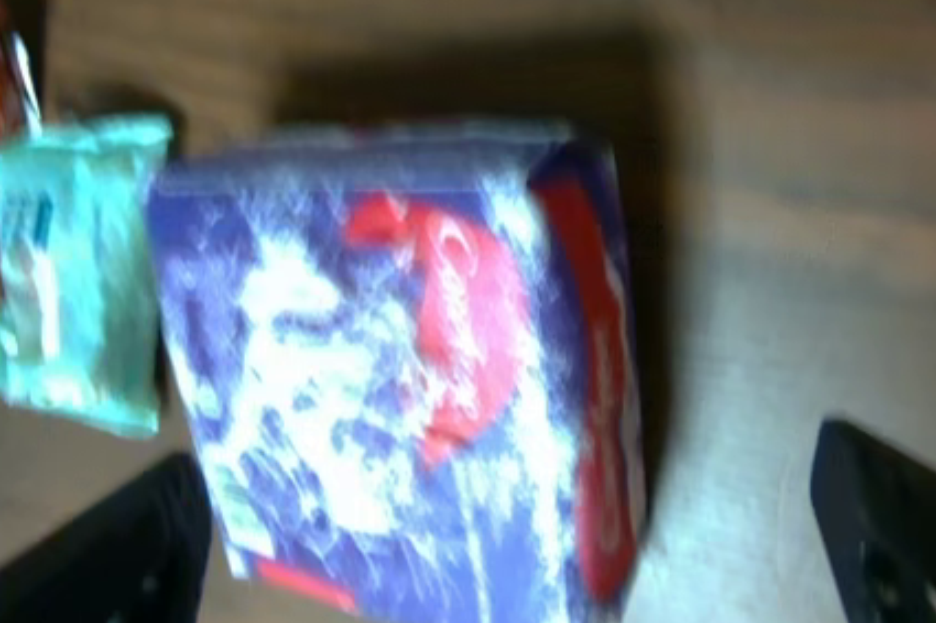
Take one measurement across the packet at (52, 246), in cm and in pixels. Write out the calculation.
Real size ~ 10.3 cm
Opposite edges: (45, 411), (58, 125)
Size in the image = sqrt((58 - 45)**2 + (411 - 125)**2) = 286 px
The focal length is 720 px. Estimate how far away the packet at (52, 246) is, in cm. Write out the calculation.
Distance from the camera = focal length * real size / size in the image = 720 * 10.3 / 286 = 25.9 cm
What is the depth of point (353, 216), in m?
0.152
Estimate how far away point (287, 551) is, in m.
0.189
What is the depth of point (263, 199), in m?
0.162
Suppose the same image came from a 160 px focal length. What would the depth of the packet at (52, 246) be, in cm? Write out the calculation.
Distance from the camera = focal length * real size / size in the image = 160 * 10.3 / 286 = 5.8 cm
